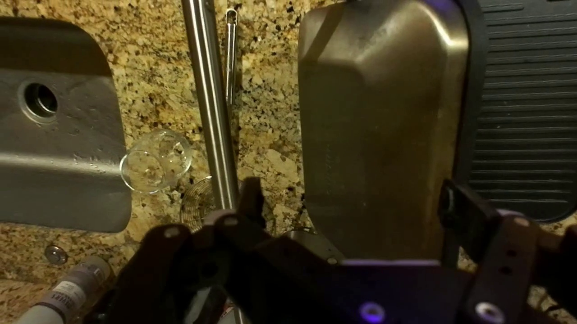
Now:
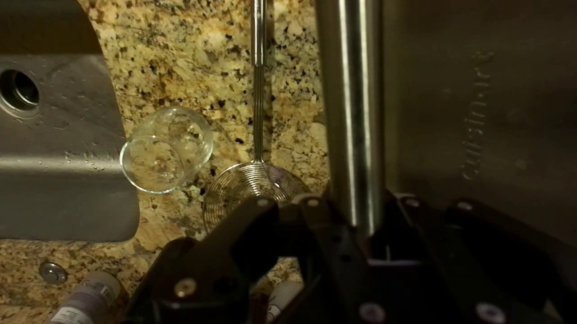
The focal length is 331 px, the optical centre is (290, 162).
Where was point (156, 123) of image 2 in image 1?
[150, 140]
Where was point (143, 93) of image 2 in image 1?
[142, 117]
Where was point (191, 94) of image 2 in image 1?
[178, 120]
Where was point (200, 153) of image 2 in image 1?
[182, 165]
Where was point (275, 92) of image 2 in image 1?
[241, 124]
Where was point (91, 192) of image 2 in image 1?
[93, 190]
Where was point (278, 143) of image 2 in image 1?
[243, 162]
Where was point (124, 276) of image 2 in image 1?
[114, 261]
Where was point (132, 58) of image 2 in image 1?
[136, 91]
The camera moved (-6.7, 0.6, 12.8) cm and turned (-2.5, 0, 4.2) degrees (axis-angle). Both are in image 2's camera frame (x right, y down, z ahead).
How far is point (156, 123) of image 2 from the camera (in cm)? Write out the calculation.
Same point in image 1: (150, 140)
Lens distortion: small
Without the rotation = (150, 140) rotated by (2.5, 0, -4.2) degrees = (148, 136)
Disparity in y = 136 - 123 = 13 px
Pixels from centre = 136 - 162 = -26 px
Depth = (focal length · move down - pixels from centre · move ahead) / disparity = (331 · 0.6 - (-26) · 12.8) / 13 = (198.6 - (-332.8)) / 13 = 531.4 / 13 = 40.9 cm
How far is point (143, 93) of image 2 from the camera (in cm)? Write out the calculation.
Same point in image 1: (142, 117)
Lens distortion: small
Without the rotation = (142, 117) rotated by (2.5, 0, -4.2) degrees = (138, 113)
Disparity in y = 113 - 93 = 20 px
Pixels from centre = 113 - 162 = -49 px
Depth = (focal length · move down - pixels from centre · move ahead) / disparity = (331 · 0.6 - (-49) · 12.8) / 20 = (198.6 - (-627.2)) / 20 = 825.8 / 20 = 41.3 cm
